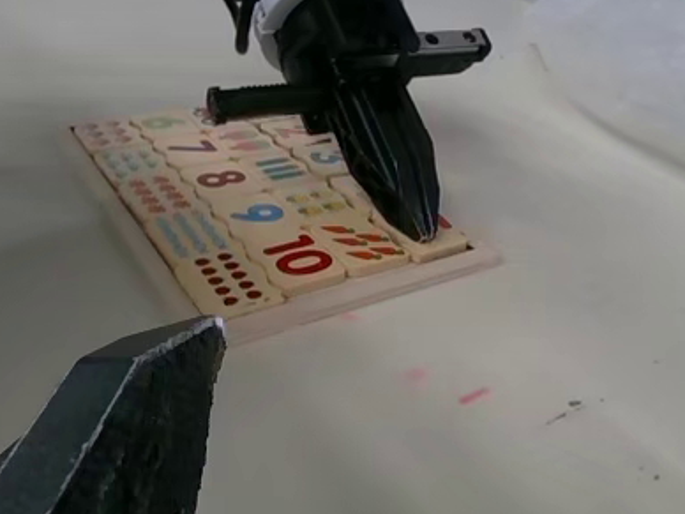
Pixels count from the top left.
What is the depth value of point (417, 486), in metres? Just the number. 0.176
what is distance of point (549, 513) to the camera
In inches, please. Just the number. 6.7
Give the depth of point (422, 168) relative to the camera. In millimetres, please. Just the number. 278
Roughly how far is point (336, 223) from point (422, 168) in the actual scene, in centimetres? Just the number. 4.1
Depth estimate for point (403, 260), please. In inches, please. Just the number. 10.4
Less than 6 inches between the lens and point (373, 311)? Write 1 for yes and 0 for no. 0
